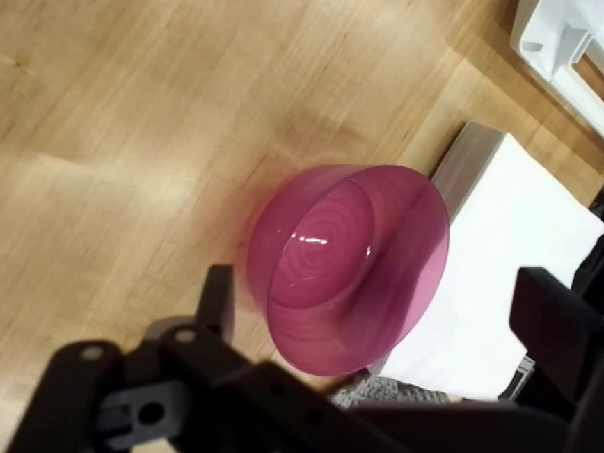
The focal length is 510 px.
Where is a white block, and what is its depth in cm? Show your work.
Location: (504, 256)
Opposite edges: (405, 382), (542, 166)
Span in pixels = √((542 - 405)² + (382 - 166)²) = 256 px
Physical span ≈ 16.9 cm
Distance from the camera = focal length · physical span / span in pixels = 510 · 16.9 / 256 = 33.7 cm
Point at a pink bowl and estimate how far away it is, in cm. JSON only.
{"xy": [350, 269], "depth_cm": 32.9}
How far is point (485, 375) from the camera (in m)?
0.401
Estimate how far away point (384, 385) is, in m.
0.392
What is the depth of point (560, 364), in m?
0.133
